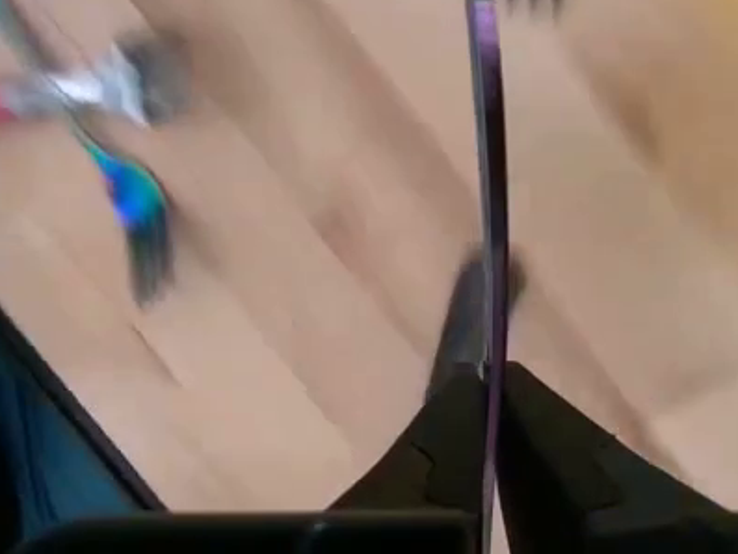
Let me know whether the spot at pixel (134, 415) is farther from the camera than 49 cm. No
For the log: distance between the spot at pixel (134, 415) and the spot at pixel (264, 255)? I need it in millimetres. The distance is about 103 mm.
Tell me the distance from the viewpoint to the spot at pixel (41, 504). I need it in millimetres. That's 309 mm.
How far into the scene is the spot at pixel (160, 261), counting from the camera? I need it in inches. 9.1 in.
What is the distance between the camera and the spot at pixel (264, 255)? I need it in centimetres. Around 21.1 cm.
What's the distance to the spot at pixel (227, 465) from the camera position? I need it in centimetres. It's roughly 24.6 cm from the lens.
